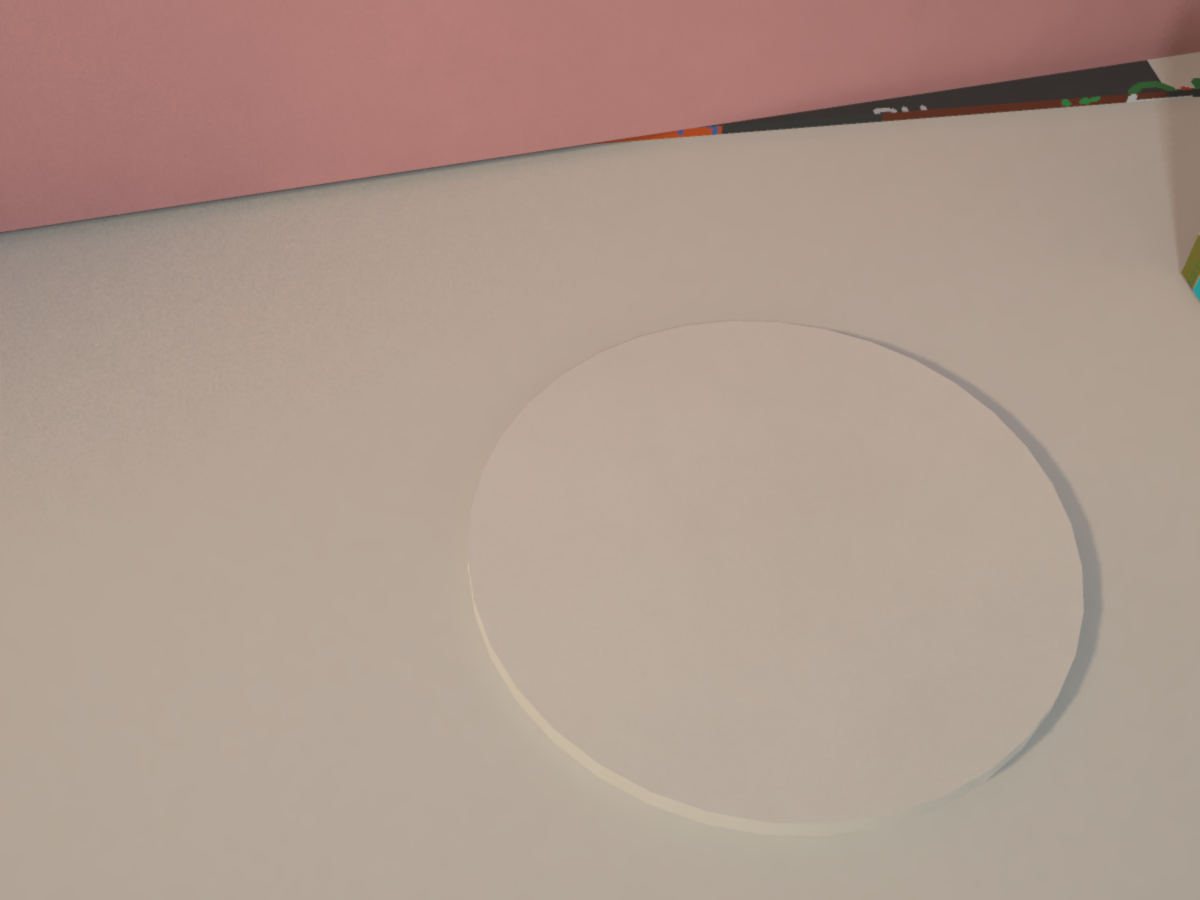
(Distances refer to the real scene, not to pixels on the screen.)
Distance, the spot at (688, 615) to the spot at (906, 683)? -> 3.5 cm.
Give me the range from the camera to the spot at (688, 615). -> 23.3 cm.
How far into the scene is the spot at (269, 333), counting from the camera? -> 27.5 cm.
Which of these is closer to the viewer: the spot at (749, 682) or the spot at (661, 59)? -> The spot at (749, 682).
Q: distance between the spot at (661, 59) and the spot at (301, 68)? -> 7.2 cm.
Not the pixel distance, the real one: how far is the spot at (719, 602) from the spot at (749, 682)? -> 1.5 cm.
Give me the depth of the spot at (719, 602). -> 23.5 cm.
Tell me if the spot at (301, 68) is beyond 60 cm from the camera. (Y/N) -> N.
